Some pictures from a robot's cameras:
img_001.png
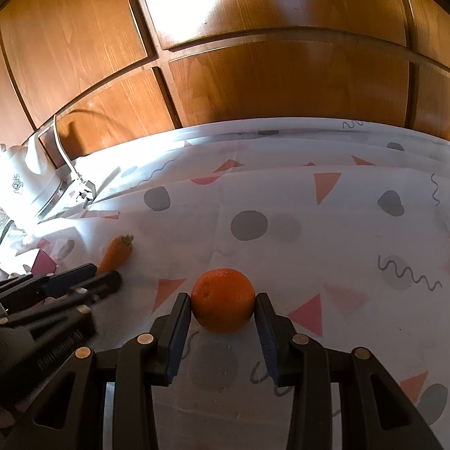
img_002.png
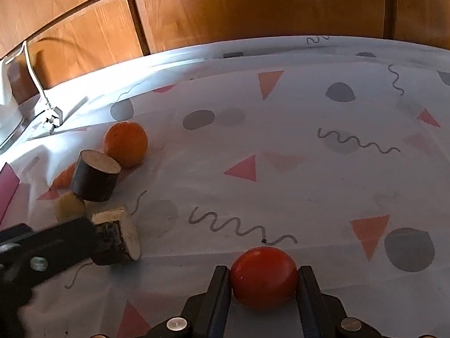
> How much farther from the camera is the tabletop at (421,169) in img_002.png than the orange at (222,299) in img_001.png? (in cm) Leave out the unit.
6.3
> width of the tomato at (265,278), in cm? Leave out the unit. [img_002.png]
2.9
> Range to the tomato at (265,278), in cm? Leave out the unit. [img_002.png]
10.8
